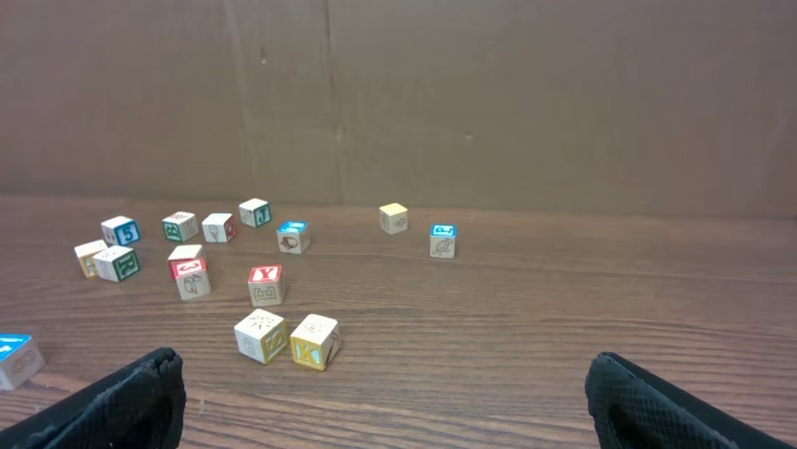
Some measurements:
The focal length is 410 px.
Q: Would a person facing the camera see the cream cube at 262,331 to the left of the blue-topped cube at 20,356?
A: yes
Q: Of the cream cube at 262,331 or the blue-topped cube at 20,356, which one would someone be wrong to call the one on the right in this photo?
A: the blue-topped cube
